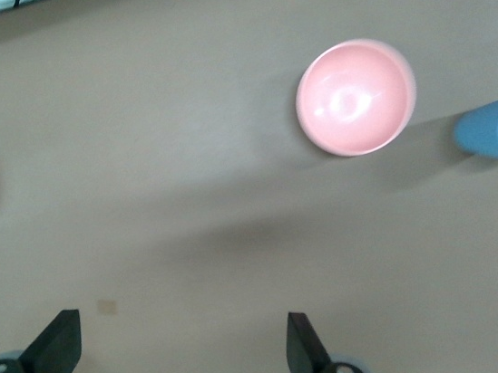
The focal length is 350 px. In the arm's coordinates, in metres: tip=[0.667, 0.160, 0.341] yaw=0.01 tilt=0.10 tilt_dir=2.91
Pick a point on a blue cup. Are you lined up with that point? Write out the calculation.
Blue cup: pixel (476, 127)
Going straight down, the gripper lands at: (223, 210)
Offset right in the picture ≈ 0.309 m
Offset up in the picture ≈ 0.109 m
Picture right, in the arm's axes = (cos(yaw), sin(yaw)) = (cos(0.01), sin(0.01)) = (1.000, 0.010)
Picture up, in the arm's axes = (-sin(yaw), cos(yaw)) = (-0.010, 1.000)
Move = offset right × picture right + offset up × picture up = 0.309 × (1.000, 0.010) + 0.109 × (-0.010, 1.000) = (0.308, 0.112) m
Goal = tip + move = (0.667, 0.160) + (0.308, 0.112) = (0.975, 0.272) m
Distance to move = √(0.308² + 0.112²) = 0.328 m
Lined up (within 0.02 m)? 0.328 ≥ 0.02, so no
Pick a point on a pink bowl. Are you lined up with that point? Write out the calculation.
Pink bowl: pixel (356, 95)
Going straight down, the gripper lands at: (223, 210)
Offset right in the picture ≈ 0.178 m
Offset up in the picture ≈ 0.155 m
Picture right, in the arm's axes = (cos(yaw), sin(yaw)) = (cos(0.01), sin(0.01)) = (1.000, 0.010)
Picture up, in the arm's axes = (-sin(yaw), cos(yaw)) = (-0.010, 1.000)
Move = offset right × picture right + offset up × picture up = 0.178 × (1.000, 0.010) + 0.155 × (-0.010, 1.000) = (0.176, 0.157) m
Goal = tip + move = (0.667, 0.160) + (0.176, 0.157) = (0.843, 0.317) m
Distance to move = √(0.176² + 0.157²) = 0.236 m
Lined up (within 0.02 m)? 0.236 ≥ 0.02, so no
